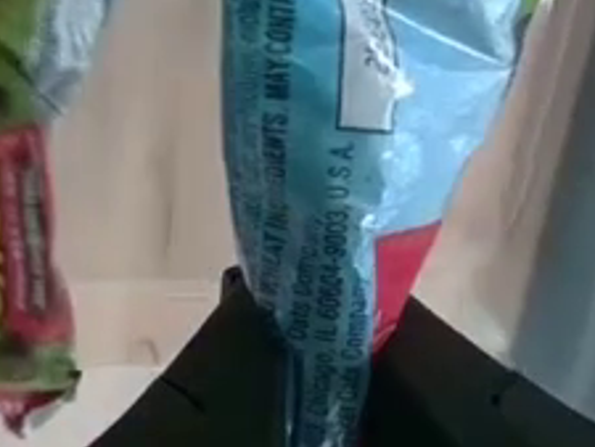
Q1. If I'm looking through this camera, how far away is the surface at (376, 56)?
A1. 7 centimetres

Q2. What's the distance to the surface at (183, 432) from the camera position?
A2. 7 centimetres

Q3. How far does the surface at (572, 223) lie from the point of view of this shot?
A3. 20 centimetres

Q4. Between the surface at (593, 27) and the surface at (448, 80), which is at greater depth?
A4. the surface at (593, 27)

